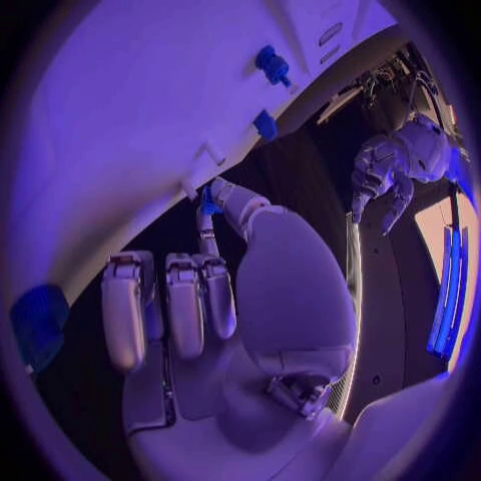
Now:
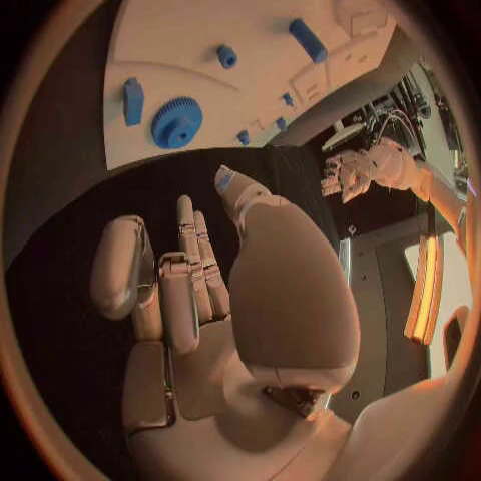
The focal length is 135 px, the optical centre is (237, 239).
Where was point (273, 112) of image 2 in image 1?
[240, 109]
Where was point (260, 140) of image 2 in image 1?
[233, 158]
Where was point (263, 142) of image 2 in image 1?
[240, 156]
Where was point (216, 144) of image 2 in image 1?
[142, 224]
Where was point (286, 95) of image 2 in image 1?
[263, 55]
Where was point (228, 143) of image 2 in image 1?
[168, 203]
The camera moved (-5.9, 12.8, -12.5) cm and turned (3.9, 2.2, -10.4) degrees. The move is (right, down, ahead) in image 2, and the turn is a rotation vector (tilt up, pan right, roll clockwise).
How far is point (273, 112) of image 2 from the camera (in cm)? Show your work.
Match in image 1: (240, 109)
Lens distortion: too large to triangulate
Estimated depth ≈ 22.6 cm
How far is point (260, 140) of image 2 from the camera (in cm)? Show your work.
Match in image 1: (233, 158)
Lens distortion: too large to triangulate
Estimated depth ≈ 33.5 cm
